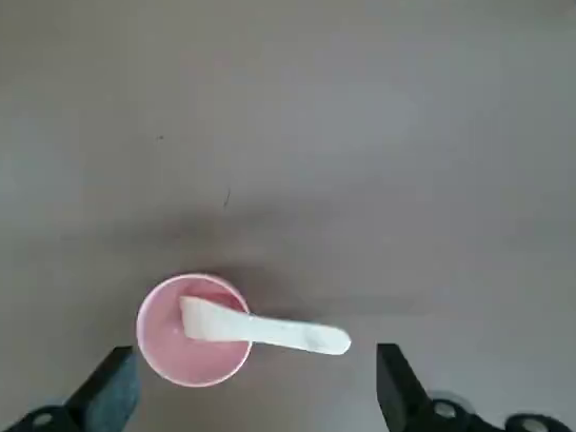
Question: How far must the arm move sideways so the gripper is aligned with the spoon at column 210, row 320?
Answer: 7.2 cm to the left, roughly.

Question: Along the gripper's forward direction, how far do the fingertips have left to the pink bowl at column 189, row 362?
Answer: Still 27.0 cm.

Question: If the end effector should aim straight at the pink bowl, what in-plane move is needed?
Answer: About 9.4 cm to the left and 15.0 cm down.

